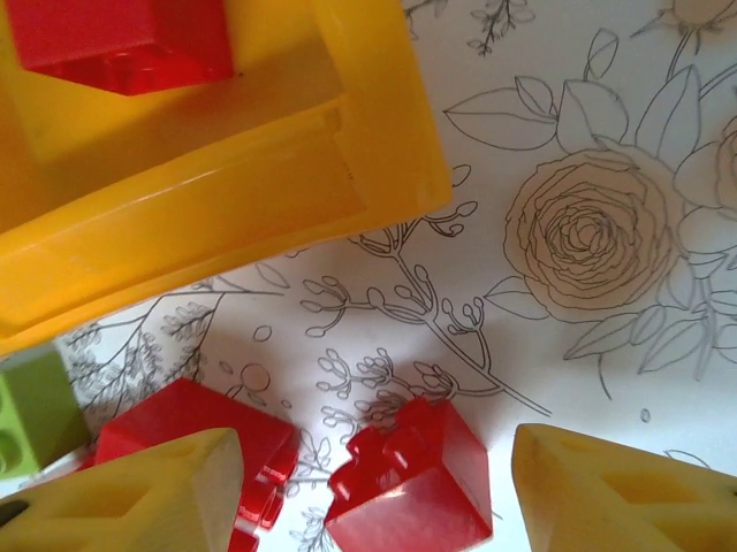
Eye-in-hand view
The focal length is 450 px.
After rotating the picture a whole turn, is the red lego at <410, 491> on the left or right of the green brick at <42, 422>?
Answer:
Right
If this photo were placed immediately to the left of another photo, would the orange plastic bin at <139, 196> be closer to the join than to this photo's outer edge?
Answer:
No
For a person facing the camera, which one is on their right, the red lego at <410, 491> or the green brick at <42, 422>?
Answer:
The green brick
